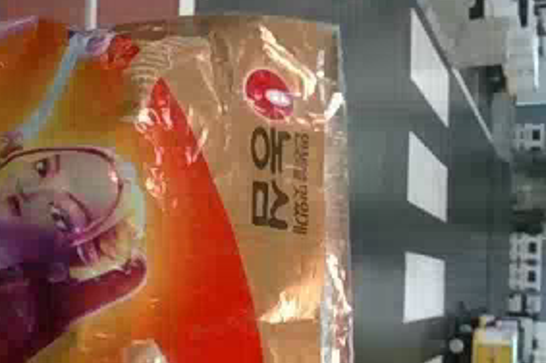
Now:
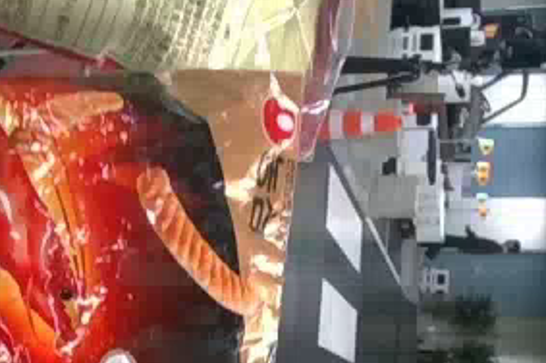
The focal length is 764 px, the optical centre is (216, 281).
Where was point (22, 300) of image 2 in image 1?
out of view
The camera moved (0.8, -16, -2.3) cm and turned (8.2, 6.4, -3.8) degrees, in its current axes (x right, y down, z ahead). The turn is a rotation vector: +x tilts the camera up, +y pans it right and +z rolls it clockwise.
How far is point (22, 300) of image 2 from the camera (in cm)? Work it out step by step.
Same point in image 1: out of view, so can't triangulate
Depth by eye ≈ 19.0 cm
